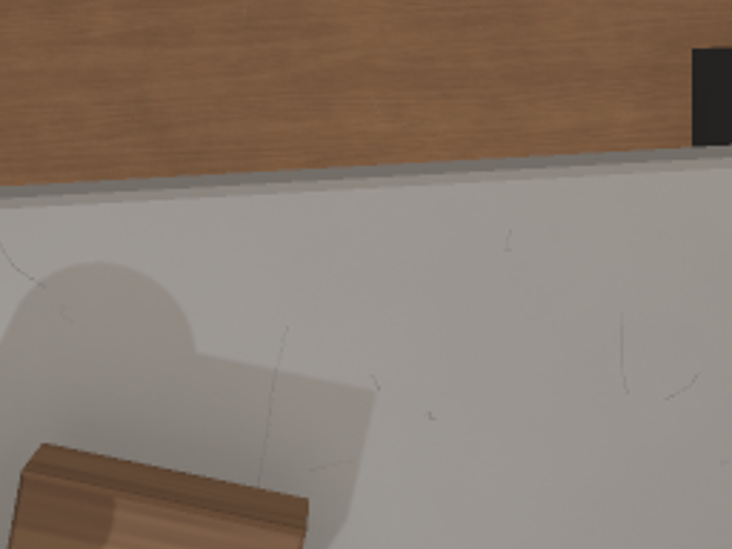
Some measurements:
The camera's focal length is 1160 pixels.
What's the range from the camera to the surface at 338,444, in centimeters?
Depth: 25 cm.
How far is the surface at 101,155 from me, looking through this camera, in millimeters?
About 1063 mm from the camera.
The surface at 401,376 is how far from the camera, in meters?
Depth: 0.25 m.
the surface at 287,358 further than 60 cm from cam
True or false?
False
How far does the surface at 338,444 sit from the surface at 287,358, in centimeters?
About 2 cm, straight-line.
